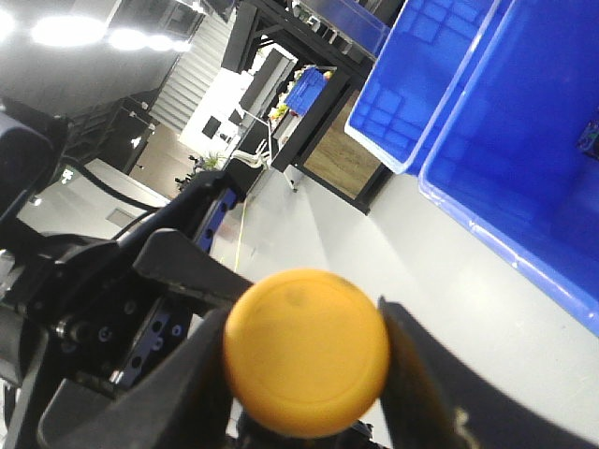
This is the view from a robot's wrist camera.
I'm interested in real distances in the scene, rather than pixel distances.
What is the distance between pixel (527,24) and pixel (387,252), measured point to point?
1909 millimeters
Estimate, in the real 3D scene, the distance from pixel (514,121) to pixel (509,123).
5 millimeters
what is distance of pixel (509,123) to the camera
482 millimeters
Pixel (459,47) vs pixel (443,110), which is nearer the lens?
pixel (443,110)
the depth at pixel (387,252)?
2312 millimeters
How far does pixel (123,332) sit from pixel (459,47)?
884 millimeters
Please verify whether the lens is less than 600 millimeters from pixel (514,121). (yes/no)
yes
